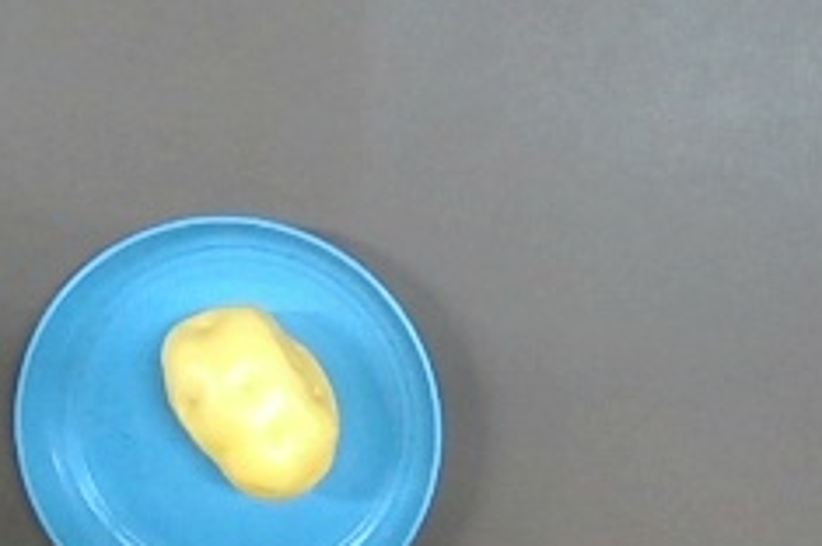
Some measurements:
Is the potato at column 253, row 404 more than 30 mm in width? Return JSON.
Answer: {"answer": true}
